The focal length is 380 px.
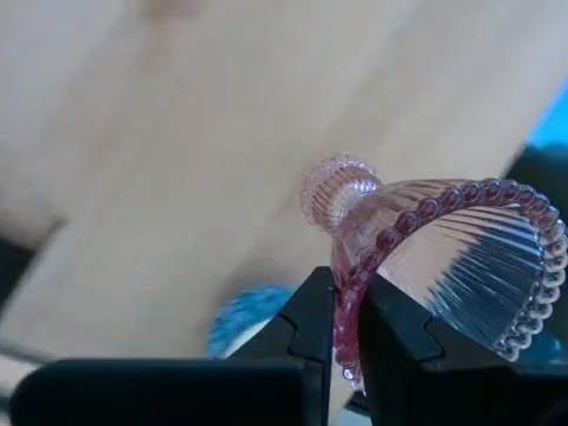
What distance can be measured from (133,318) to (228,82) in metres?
0.119

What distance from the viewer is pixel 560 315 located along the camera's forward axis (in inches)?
32.11

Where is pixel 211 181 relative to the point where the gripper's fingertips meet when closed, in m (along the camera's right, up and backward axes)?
(-0.050, 0.035, -0.070)

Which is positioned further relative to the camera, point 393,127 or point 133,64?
point 133,64

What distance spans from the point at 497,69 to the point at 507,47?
1.3 cm

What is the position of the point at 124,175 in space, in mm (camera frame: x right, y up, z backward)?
(-67, 16, -166)

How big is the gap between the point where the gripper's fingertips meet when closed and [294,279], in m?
0.102

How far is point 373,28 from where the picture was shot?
0.183 metres

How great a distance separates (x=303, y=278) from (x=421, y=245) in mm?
98

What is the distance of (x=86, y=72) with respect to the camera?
0.277 metres

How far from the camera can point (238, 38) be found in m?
0.165

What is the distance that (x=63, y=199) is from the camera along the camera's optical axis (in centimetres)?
29.5

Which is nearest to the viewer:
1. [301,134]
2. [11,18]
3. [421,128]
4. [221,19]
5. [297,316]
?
[297,316]

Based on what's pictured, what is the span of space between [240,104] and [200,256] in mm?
74

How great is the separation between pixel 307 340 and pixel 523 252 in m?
0.080

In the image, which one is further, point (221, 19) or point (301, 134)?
point (301, 134)

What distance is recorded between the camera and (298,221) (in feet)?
0.655

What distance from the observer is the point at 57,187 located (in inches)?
11.48

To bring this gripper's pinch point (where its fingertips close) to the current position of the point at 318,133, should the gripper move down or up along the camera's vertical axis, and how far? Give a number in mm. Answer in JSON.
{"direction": "up", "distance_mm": 60}

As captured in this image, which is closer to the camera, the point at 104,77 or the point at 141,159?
the point at 141,159

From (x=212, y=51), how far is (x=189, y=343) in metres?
0.141

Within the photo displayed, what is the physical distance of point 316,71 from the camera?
0.180 meters

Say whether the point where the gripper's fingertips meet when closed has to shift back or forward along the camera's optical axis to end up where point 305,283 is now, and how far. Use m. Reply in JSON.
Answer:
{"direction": "back", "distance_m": 0.017}

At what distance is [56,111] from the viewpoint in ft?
0.910

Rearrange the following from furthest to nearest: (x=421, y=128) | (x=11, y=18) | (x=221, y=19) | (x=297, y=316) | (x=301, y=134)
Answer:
(x=11, y=18)
(x=421, y=128)
(x=301, y=134)
(x=221, y=19)
(x=297, y=316)

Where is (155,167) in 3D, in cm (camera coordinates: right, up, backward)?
(-5.5, 2.0, -16.9)

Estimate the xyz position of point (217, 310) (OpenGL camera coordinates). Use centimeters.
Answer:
(-3.4, -5.0, -19.9)
